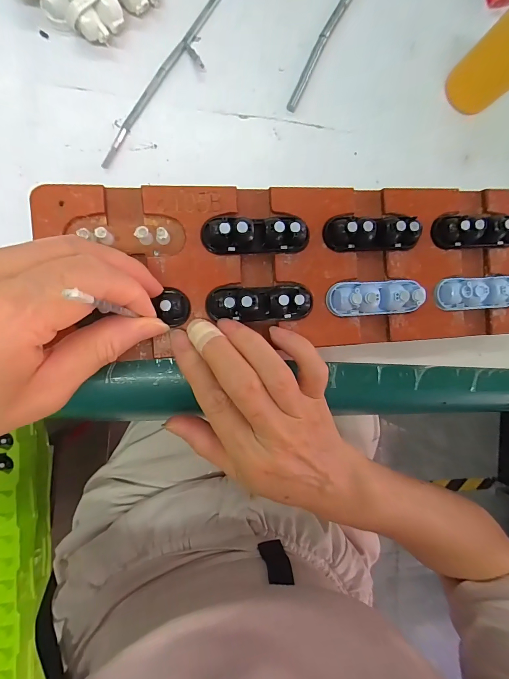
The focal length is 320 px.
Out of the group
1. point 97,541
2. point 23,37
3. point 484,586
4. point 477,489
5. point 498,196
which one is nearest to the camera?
point 23,37

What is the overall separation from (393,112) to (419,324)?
148 millimetres

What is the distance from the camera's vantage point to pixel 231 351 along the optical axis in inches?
6.56

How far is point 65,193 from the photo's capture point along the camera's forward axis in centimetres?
17.7

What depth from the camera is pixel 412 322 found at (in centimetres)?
21.2

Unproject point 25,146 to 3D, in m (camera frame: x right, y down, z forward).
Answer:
(-0.135, -0.113, 0.191)

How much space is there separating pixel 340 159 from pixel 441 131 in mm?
81

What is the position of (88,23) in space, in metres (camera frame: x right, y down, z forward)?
(-0.094, -0.178, 0.183)

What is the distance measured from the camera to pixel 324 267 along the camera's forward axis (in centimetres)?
20.2

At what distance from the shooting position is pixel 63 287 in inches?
4.24

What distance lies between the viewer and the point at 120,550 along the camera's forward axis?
1.051 feet

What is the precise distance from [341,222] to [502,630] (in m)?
0.307

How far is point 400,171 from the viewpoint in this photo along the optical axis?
229mm

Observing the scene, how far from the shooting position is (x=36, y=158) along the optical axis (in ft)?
0.630

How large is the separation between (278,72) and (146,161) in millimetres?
105

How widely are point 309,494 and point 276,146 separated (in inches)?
8.82

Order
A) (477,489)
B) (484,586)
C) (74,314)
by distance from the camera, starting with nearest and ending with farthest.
(74,314) → (484,586) → (477,489)

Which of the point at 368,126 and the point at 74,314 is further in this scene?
the point at 368,126

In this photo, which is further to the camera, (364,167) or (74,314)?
(364,167)

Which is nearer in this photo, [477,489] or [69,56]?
[69,56]

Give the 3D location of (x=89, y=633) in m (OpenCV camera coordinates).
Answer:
(-0.146, 0.260, 0.287)

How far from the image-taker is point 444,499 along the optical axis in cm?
26.6

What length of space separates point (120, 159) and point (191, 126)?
49mm
